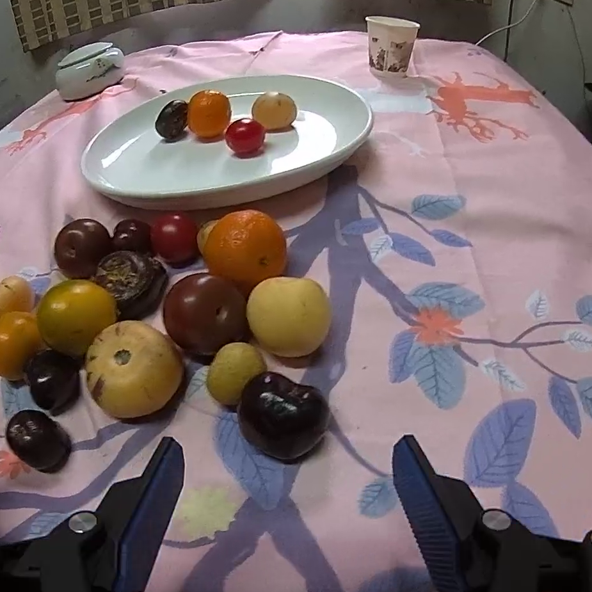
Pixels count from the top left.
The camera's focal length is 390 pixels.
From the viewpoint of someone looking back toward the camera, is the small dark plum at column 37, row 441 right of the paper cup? Yes.
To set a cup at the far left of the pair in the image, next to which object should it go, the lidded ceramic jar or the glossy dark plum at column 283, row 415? The lidded ceramic jar.
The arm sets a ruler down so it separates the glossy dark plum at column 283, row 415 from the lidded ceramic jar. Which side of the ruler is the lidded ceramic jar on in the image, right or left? Left.
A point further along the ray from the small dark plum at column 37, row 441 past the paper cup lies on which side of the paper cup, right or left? Right.
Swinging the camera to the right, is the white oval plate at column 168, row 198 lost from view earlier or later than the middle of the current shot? Earlier.
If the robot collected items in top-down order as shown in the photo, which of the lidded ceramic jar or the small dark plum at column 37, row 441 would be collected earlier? The lidded ceramic jar.
